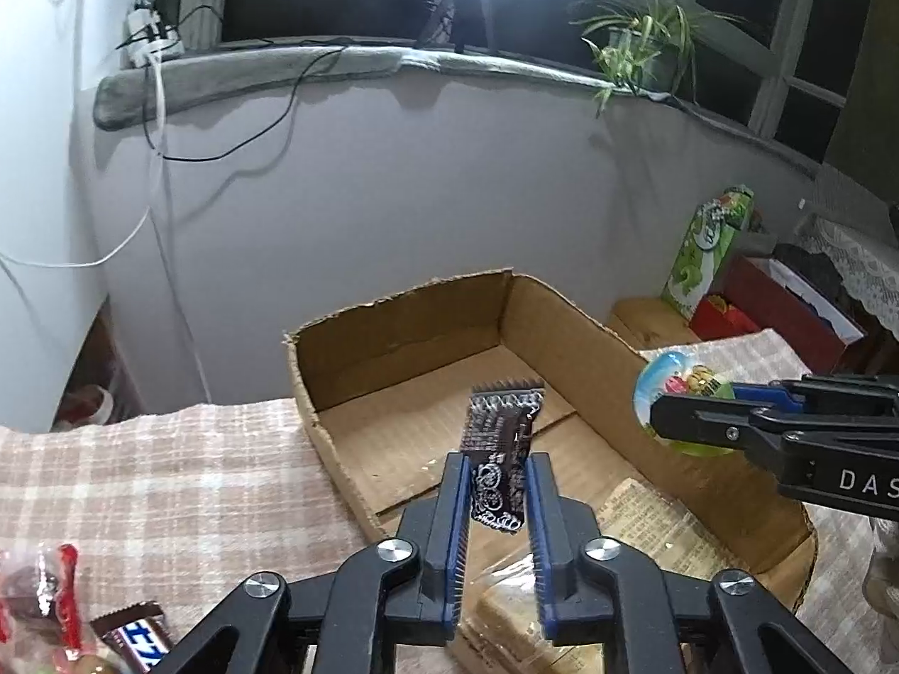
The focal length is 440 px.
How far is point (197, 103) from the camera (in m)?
0.390
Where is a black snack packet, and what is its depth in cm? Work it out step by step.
Position in the image: (499, 415)
Edge pixels: (459, 446), (527, 457)
Size in pixels = √((527 - 459)² + (457 - 446)²) = 69 px
Real size ≈ 2.1 cm
Distance from the camera = focal length · real size / size in pixels = 440 · 2.1 / 69 = 13.4 cm
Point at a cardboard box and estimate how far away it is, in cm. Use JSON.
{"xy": [385, 373], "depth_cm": 26.9}
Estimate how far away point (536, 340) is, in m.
0.304
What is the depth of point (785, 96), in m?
1.526
